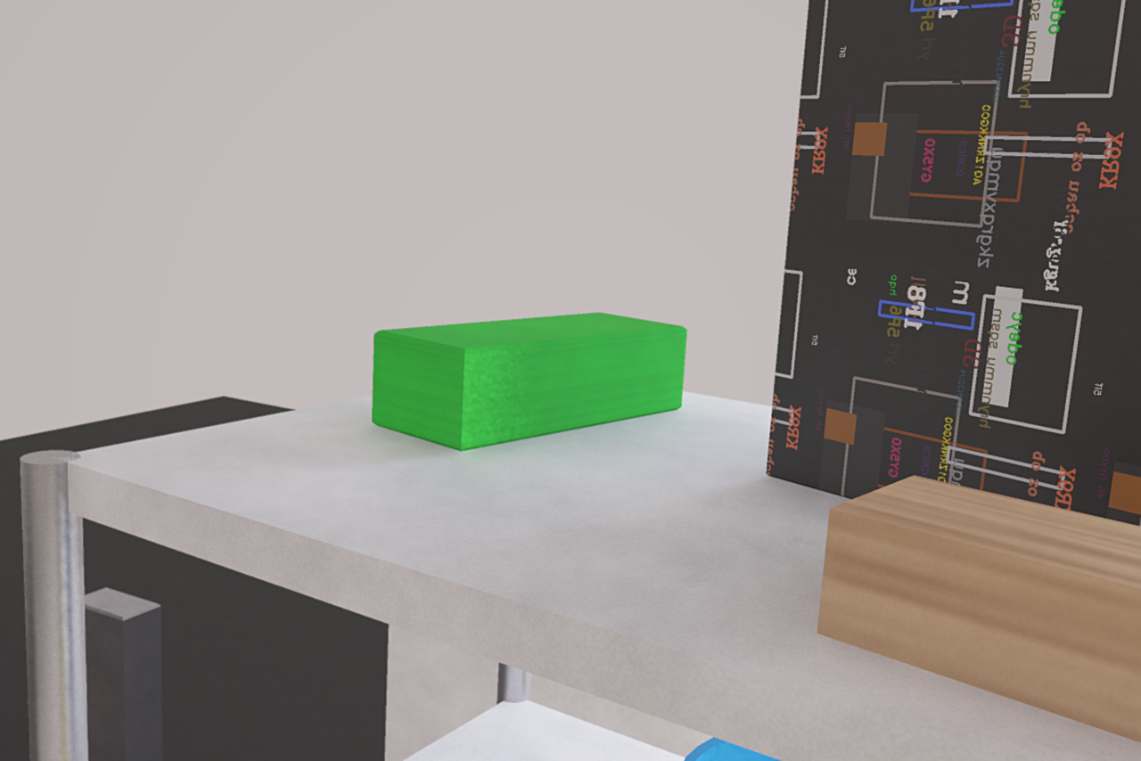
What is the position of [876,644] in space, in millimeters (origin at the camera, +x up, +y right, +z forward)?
(-49, 57, 212)

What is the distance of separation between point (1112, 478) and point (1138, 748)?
3.76 inches

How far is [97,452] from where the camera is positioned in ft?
1.04

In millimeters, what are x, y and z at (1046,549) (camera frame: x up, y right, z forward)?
(-29, 82, 198)

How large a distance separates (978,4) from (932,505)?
130 millimetres

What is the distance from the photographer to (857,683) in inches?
7.82

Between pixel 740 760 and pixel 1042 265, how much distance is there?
0.518 feet

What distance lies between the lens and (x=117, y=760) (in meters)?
1.89

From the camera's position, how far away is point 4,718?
2784mm

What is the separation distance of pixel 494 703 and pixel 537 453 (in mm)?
648

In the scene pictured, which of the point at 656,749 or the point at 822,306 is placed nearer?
the point at 822,306

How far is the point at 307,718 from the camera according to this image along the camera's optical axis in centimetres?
286.9

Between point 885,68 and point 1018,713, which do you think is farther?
point 885,68

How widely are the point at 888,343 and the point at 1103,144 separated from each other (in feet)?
0.23

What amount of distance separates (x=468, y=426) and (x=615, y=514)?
2.75 inches

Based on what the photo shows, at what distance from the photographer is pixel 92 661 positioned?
1888 millimetres

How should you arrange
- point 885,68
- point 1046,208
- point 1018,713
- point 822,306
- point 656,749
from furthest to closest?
1. point 656,749
2. point 822,306
3. point 885,68
4. point 1046,208
5. point 1018,713

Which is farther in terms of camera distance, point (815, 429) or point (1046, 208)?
point (815, 429)

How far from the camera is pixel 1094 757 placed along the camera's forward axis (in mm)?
177

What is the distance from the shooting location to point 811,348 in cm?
31.8

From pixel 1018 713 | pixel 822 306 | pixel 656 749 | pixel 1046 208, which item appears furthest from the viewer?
pixel 656 749

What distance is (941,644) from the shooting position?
0.667 feet

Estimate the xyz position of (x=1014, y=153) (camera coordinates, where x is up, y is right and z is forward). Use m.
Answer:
(0.054, 0.106, 0.272)
